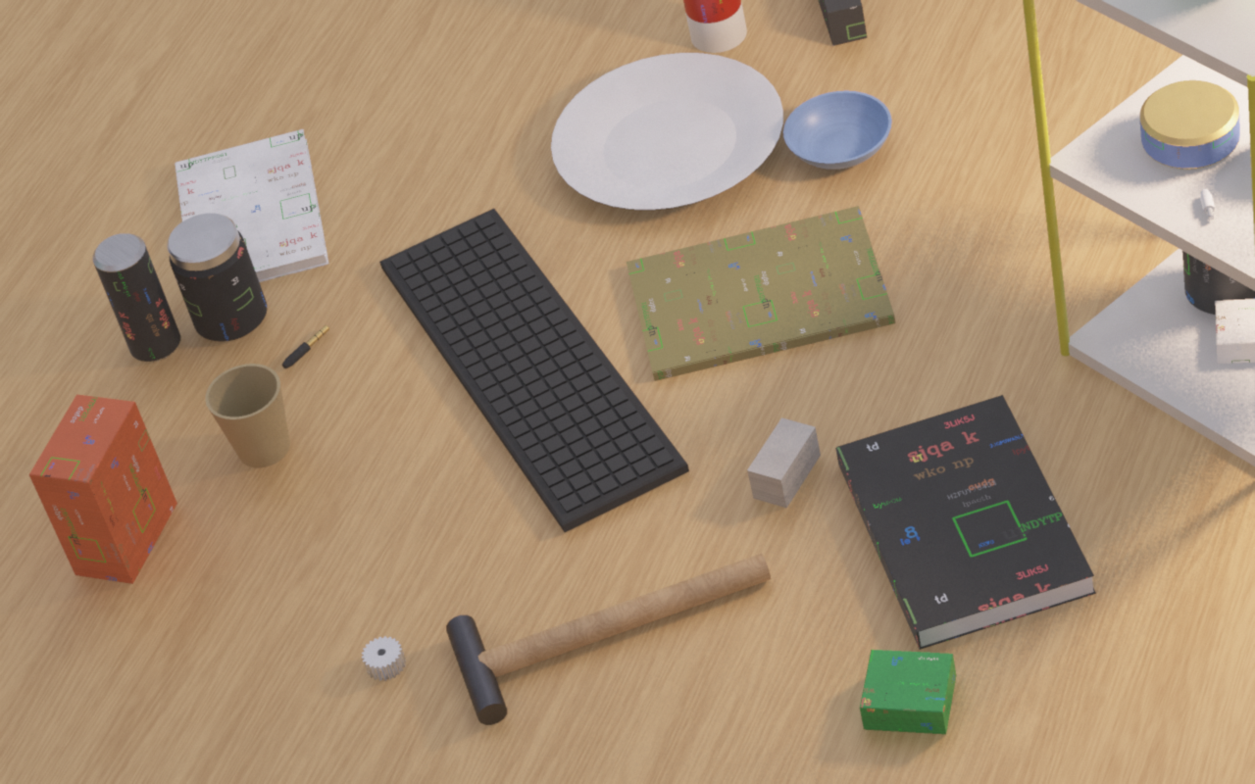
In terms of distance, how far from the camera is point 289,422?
298.3cm

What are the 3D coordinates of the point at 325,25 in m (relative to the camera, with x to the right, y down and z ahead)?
(-0.334, -0.405, 3.413)

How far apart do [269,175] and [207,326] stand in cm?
23.4

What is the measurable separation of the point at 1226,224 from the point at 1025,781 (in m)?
0.50

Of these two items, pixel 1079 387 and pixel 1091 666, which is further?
pixel 1079 387

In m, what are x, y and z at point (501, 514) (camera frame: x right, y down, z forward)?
(-0.116, 0.114, 2.848)

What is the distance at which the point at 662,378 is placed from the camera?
9.626ft

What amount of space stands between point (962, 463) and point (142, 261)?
2.713 ft

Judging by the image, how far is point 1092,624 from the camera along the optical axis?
2.64 meters

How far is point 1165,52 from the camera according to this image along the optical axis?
3.14 meters

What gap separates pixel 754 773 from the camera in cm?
258.9

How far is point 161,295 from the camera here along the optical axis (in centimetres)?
303.8

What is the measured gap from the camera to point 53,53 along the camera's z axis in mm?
3466

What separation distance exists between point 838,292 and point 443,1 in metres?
0.69

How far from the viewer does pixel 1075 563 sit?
2656 millimetres

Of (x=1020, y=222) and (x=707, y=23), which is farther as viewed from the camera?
(x=707, y=23)

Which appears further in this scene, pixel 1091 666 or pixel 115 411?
pixel 115 411
